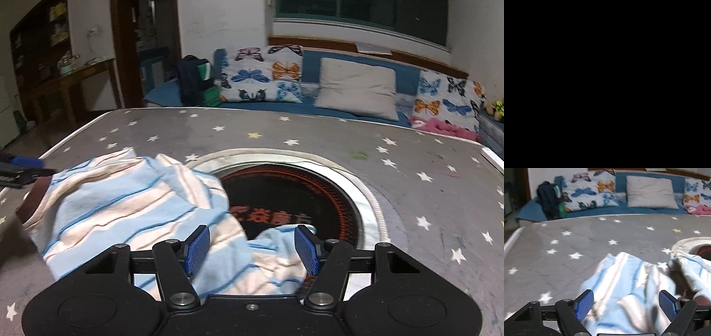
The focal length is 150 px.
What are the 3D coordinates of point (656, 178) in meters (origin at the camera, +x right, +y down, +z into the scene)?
(0.610, -0.969, 1.728)

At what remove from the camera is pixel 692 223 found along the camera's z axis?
462mm

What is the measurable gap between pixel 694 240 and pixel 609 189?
1.44 m

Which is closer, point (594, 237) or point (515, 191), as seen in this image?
point (594, 237)

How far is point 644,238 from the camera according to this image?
1.198 feet

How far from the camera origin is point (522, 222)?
107.6 centimetres

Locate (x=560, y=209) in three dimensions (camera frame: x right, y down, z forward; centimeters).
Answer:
(-42.4, -37.5, 128.4)

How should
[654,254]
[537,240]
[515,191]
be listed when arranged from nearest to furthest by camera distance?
1. [654,254]
2. [537,240]
3. [515,191]

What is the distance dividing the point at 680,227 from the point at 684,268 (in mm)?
271

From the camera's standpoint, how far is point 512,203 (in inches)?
108.46

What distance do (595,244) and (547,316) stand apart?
0.27m

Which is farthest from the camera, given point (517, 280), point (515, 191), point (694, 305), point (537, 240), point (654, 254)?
point (515, 191)

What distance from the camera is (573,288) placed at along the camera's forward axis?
232 mm

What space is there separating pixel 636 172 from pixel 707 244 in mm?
1669

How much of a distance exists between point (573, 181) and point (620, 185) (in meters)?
0.55

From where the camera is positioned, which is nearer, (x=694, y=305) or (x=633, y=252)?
(x=694, y=305)

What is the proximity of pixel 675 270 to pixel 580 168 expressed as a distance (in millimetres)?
1860

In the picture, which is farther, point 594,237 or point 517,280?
point 594,237

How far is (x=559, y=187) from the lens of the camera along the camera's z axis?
1533 mm

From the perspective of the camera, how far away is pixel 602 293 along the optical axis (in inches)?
7.95

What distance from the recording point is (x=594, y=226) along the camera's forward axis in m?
0.43

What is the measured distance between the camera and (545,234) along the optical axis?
399 mm

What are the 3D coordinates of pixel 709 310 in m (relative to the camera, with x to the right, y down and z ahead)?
(0.062, 0.036, 0.073)
